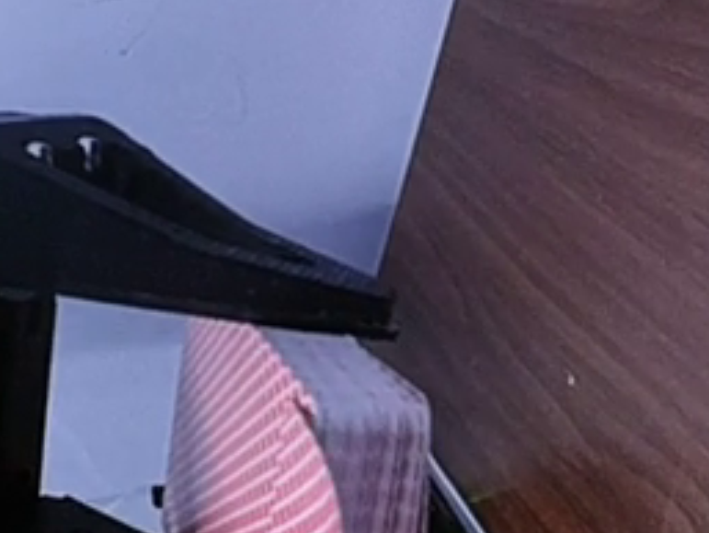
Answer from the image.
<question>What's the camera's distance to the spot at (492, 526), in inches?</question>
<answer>I'd say 18.1in.</answer>
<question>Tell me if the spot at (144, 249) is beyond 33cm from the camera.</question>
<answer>Nope.</answer>
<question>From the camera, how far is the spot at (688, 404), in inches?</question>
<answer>Its depth is about 13.5in.</answer>
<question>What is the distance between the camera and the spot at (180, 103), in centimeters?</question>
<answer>Close to 57.1cm.</answer>
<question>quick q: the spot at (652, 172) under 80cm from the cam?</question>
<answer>Yep.</answer>
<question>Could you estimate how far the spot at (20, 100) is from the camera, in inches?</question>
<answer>Estimated at 21.2in.</answer>
